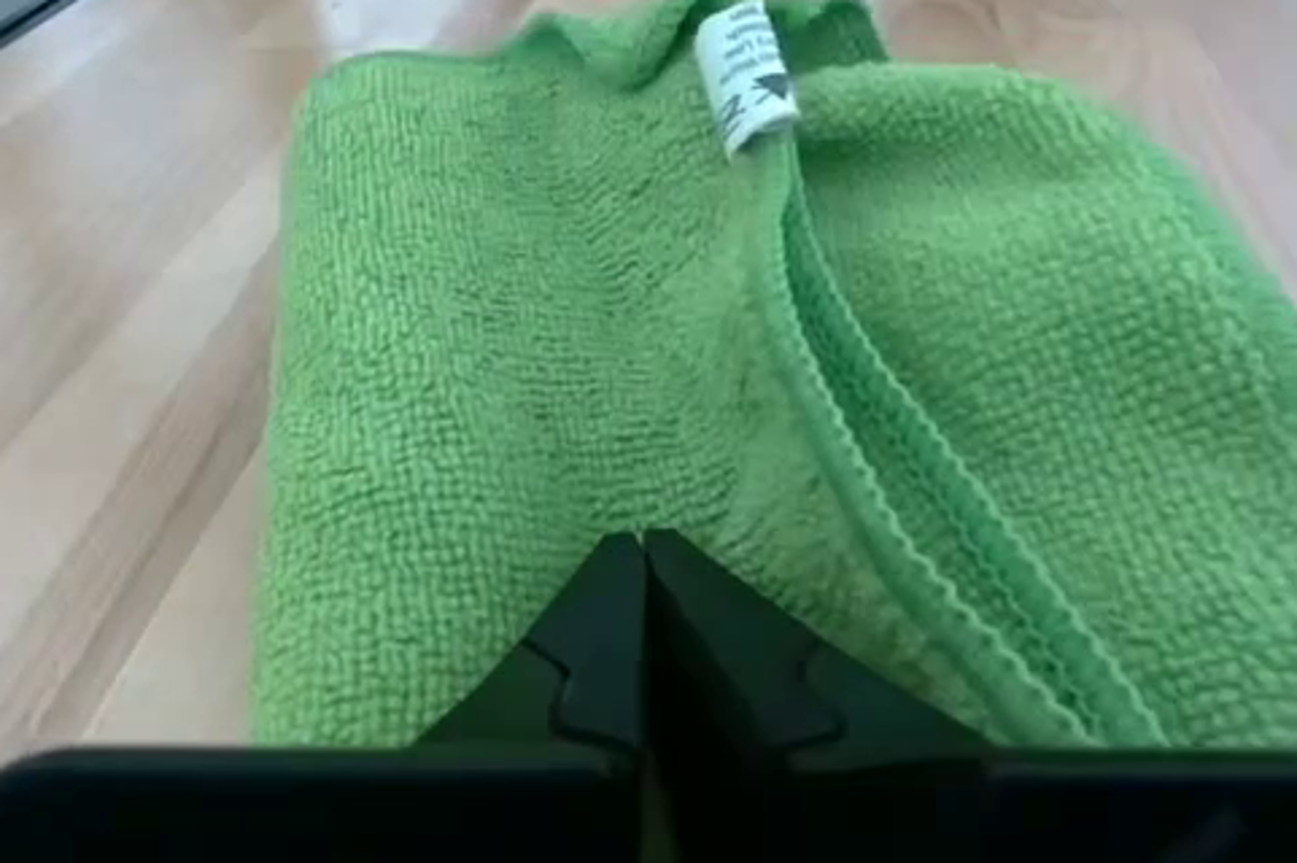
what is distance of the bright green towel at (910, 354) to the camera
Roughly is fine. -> 12 centimetres
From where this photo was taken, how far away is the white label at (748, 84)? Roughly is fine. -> 14 centimetres
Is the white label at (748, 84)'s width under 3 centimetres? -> yes
